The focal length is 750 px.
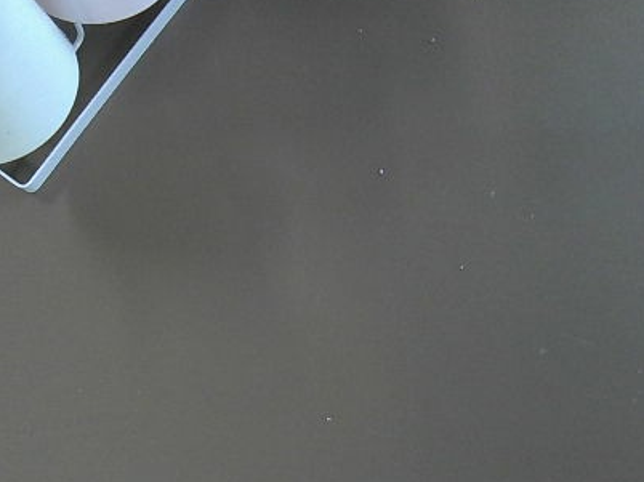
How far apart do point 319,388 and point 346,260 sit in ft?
0.223

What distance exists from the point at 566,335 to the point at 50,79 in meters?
0.280

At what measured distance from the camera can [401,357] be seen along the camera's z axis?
38.8cm

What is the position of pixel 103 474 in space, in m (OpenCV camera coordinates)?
(-0.112, 0.120, 0.369)

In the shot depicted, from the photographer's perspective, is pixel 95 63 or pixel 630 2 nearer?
pixel 95 63

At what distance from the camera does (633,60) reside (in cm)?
41.7

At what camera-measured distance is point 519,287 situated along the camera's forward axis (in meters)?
0.398

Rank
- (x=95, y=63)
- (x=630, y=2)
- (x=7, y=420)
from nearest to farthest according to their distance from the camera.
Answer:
(x=7, y=420), (x=95, y=63), (x=630, y=2)

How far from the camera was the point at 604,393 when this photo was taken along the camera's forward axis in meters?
0.395

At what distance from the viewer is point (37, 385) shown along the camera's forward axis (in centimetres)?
37.2

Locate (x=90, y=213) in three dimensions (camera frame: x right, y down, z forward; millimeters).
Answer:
(-122, -15, 385)

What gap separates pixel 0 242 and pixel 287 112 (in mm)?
166

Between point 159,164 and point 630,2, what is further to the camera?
point 630,2

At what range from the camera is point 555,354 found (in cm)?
39.5

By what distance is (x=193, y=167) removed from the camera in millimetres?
392

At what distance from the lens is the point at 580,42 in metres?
0.416

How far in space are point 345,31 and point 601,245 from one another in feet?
0.577

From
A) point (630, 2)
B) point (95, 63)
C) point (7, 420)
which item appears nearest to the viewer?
point (7, 420)

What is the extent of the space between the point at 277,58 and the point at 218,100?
39 mm

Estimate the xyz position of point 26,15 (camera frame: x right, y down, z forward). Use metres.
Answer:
(-0.109, -0.084, 0.270)

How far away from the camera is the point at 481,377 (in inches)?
15.38
